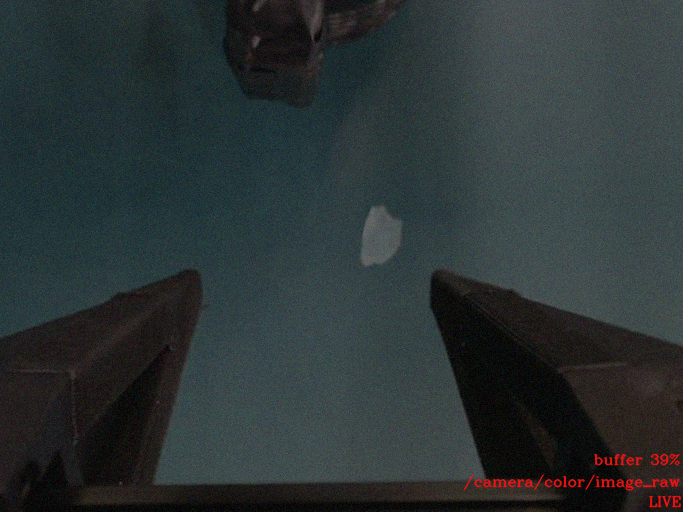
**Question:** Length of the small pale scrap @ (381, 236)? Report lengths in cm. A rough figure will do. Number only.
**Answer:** 2

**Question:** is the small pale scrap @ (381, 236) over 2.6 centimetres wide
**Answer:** No

